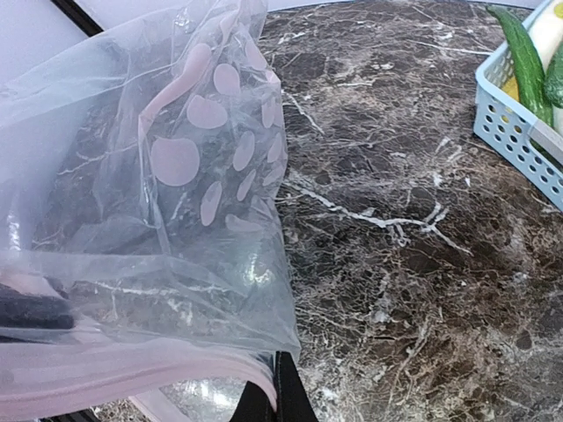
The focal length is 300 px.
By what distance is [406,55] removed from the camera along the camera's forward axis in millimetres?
320

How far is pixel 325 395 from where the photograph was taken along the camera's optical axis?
224 millimetres

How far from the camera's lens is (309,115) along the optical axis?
13.34 inches

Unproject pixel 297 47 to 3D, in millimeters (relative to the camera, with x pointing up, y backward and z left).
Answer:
(238, -394, -36)

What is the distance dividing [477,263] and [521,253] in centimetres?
4.5

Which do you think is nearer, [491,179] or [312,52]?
[491,179]

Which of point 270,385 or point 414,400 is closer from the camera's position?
point 270,385

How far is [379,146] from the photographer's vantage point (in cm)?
29.1

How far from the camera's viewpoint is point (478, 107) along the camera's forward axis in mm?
217

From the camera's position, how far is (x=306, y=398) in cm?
6.6

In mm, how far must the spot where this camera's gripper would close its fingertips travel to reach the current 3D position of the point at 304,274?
182

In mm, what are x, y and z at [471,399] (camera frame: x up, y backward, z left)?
(-153, -175, -162)

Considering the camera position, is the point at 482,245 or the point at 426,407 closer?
the point at 426,407

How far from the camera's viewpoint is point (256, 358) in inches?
3.30

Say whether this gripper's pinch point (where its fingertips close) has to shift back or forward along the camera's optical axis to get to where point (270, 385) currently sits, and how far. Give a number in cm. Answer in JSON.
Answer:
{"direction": "back", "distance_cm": 2.1}

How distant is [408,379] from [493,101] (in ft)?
0.79

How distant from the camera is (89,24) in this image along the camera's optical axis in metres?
0.57

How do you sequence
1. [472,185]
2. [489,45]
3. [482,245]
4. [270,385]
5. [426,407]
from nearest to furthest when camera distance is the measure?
[270,385]
[426,407]
[482,245]
[472,185]
[489,45]

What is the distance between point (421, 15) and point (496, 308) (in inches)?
15.45

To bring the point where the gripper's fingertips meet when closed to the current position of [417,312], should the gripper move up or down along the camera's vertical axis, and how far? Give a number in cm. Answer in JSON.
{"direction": "down", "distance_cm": 3.2}

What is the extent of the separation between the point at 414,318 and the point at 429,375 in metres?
0.05

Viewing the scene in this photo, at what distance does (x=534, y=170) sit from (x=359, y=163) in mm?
176

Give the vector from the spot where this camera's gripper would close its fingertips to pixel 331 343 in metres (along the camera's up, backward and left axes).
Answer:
(-0.062, -0.147, -0.050)

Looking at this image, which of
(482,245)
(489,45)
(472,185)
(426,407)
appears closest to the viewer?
(426,407)

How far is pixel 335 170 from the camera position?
0.30 m

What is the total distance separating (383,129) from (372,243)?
0.12m

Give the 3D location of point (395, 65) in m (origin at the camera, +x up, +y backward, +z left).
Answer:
(0.179, -0.320, -0.150)
